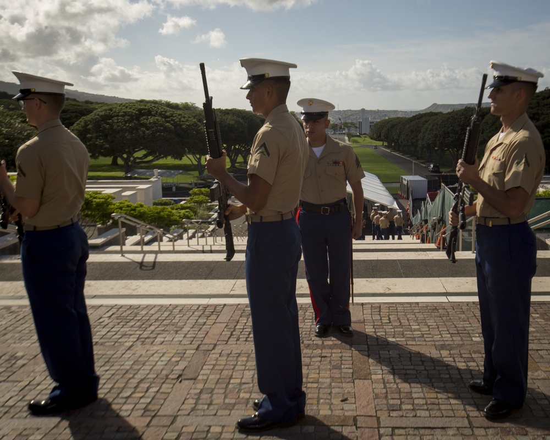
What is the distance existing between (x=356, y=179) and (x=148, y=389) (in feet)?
8.66

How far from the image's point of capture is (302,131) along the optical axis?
12.6ft

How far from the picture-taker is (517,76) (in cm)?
358

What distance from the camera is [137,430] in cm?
367

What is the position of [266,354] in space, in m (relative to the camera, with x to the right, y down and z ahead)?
(-0.06, 0.87, 3.71)

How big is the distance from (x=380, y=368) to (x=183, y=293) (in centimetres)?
287

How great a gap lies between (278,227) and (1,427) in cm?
221

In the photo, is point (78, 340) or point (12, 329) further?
point (12, 329)

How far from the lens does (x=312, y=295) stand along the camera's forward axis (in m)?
5.38

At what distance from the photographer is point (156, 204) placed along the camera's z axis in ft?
108

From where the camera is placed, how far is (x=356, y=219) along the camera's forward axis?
554 cm

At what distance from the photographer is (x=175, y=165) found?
77.5 metres

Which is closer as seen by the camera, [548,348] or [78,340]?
[78,340]

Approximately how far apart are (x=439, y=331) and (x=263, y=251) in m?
2.41

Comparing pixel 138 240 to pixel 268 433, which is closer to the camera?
pixel 268 433

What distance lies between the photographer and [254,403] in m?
3.87

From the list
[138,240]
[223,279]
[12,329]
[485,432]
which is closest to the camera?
[485,432]

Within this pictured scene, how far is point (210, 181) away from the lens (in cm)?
5709

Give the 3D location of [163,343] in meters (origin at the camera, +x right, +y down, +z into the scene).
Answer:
(-1.00, 1.10, 5.12)

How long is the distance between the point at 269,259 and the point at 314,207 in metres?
1.82

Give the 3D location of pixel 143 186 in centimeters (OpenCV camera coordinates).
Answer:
(-718, -184, 3136)

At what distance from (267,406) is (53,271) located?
166 centimetres

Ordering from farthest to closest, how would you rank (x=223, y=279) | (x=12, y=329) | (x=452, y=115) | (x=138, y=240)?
(x=452, y=115) > (x=138, y=240) > (x=223, y=279) > (x=12, y=329)
